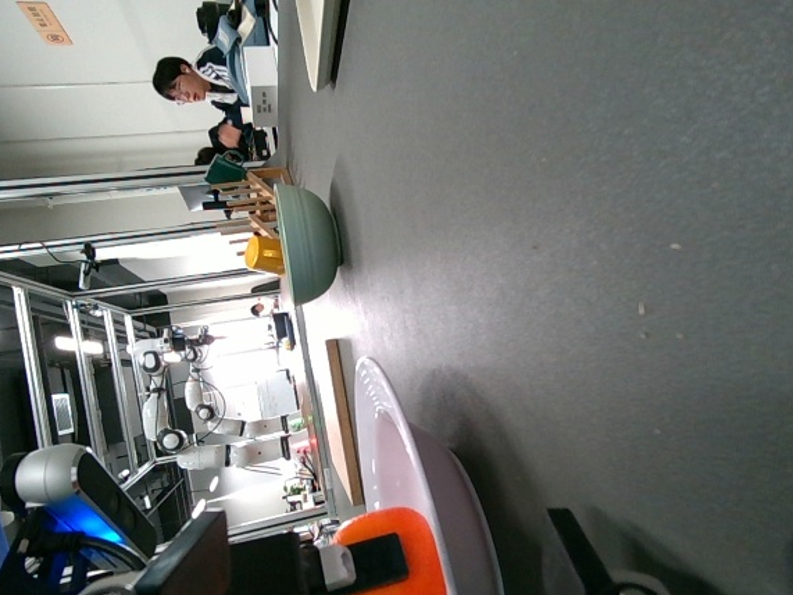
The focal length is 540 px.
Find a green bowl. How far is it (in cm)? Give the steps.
Location: (307, 225)
Edges: (301, 188), (319, 295)
Size in the image = √((319 − 301)² + (295 − 188)²) = 109 px
True size ≈ 11.2 cm
Distance = focal length × true size ÷ size in the image = 540 × 11.2 ÷ 109 = 55.5 cm
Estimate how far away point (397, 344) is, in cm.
37.1
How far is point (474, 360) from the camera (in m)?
0.230
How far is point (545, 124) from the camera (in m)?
0.146
